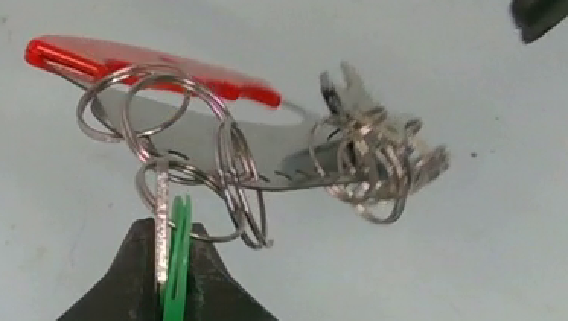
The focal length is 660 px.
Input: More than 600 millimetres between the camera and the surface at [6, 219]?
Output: No.
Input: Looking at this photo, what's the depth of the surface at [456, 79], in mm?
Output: Approximately 348 millimetres.
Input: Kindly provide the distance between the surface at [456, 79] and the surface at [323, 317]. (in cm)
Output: Approximately 14.5 centimetres.
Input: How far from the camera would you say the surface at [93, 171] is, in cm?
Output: Approximately 40.1 centimetres.
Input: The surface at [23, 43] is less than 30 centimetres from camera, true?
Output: No.
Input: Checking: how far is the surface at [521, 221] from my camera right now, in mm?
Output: Approximately 344 millimetres.
